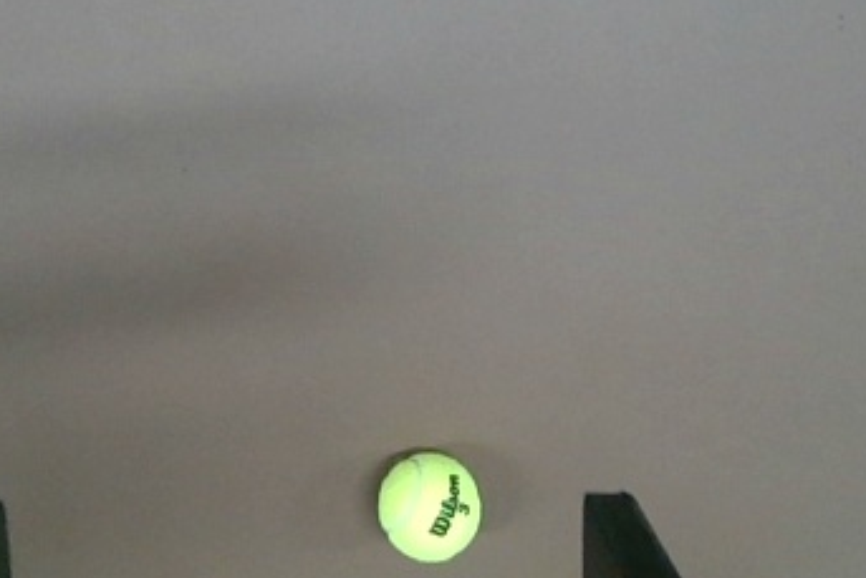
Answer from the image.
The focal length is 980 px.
The estimated width of the ball at pixel x=425, y=503 is 7 centimeters.
Judging by eye, the ball at pixel x=425, y=503 is 63 centimeters from the camera.
